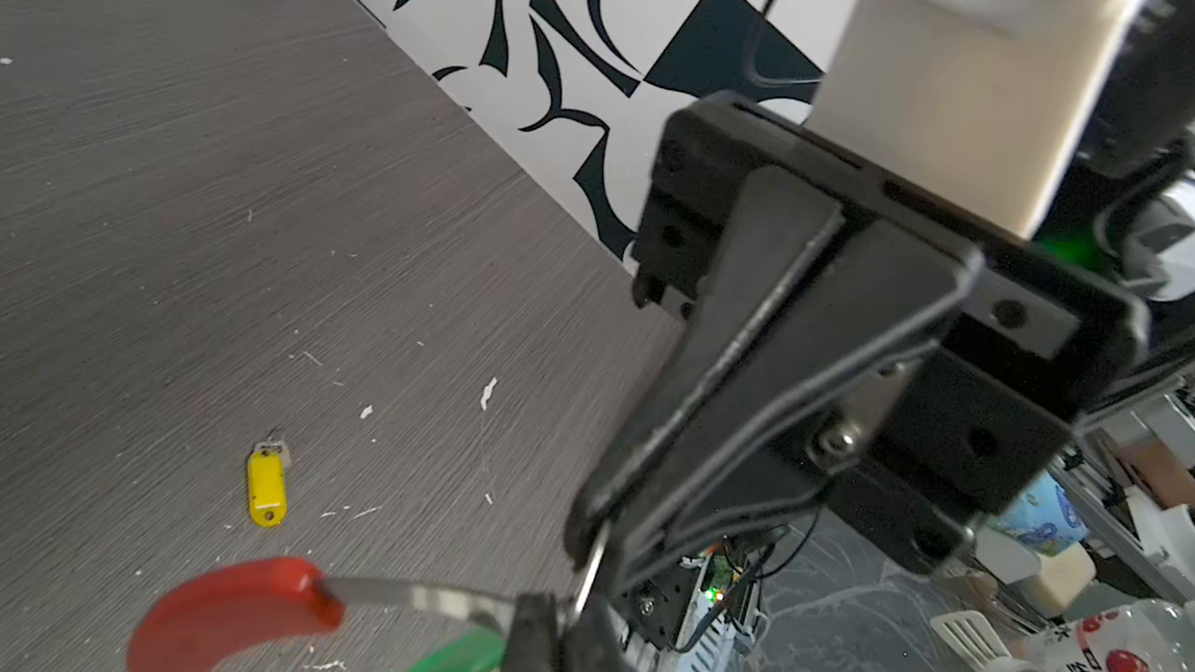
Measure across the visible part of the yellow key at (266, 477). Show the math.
Real size ≈ 5.6 cm
Opposite edges: (266, 439), (267, 528)
Apparent size = √((267 - 266)² + (528 - 439)²) = 89 px
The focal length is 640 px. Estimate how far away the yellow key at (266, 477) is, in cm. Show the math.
Depth = focal length · real size / apparent size = 640 · 5.6 / 89 = 40.3 cm
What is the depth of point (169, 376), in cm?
43.5
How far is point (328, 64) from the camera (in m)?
0.722
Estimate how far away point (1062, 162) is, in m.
0.120
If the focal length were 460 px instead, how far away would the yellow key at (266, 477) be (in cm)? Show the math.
Depth = focal length · real size / apparent size = 460 · 5.6 / 89 = 28.9 cm
